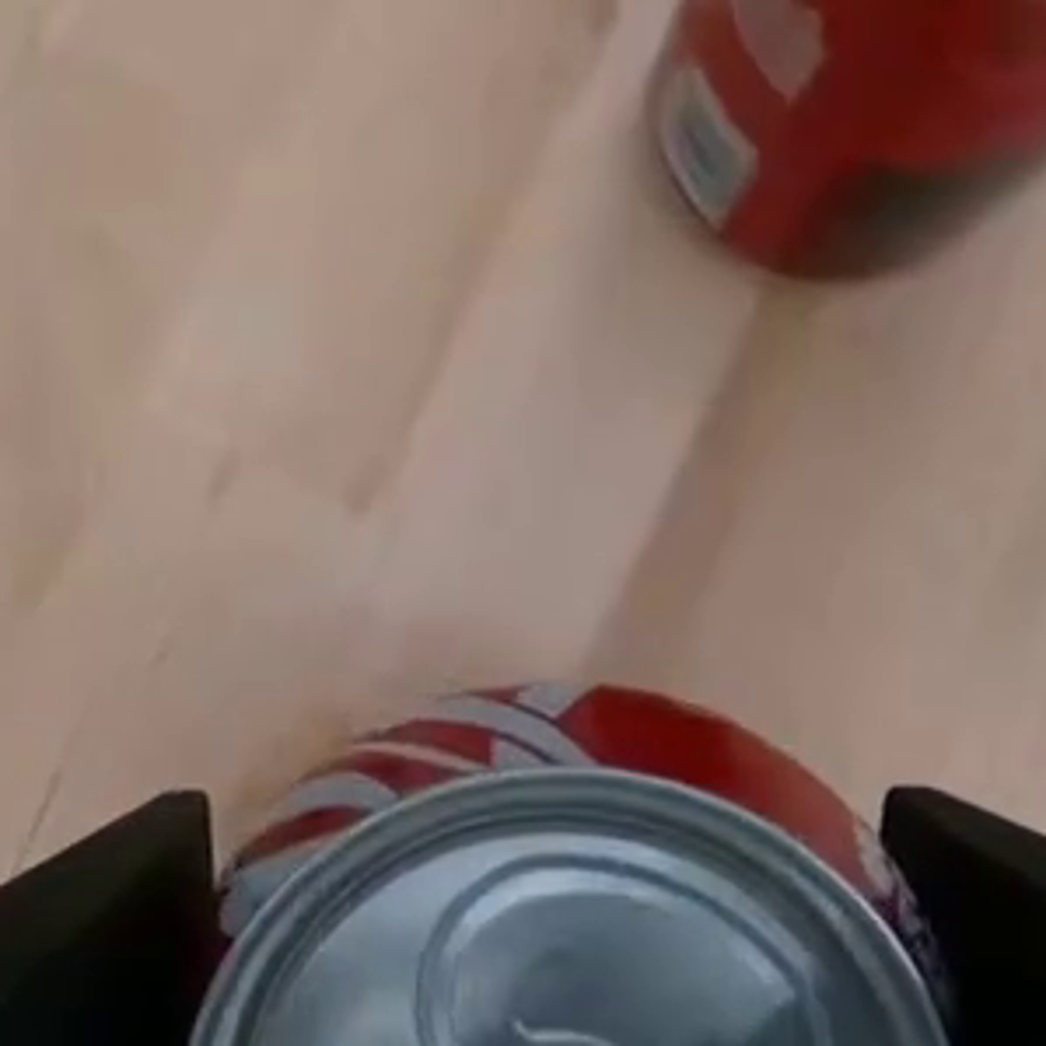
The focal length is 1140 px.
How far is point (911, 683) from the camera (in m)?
0.20
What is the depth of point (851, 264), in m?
0.20
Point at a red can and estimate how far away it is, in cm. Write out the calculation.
Position in the image: (568, 1016)
Edge pixels: (218, 972), (928, 972)
Span in pixels = 928 - 218 = 710 px
Physical span ≈ 4.9 cm
Distance from the camera = focal length * physical span / span in pixels = 1140 * 4.9 / 710 = 7.9 cm
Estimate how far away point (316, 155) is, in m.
0.20
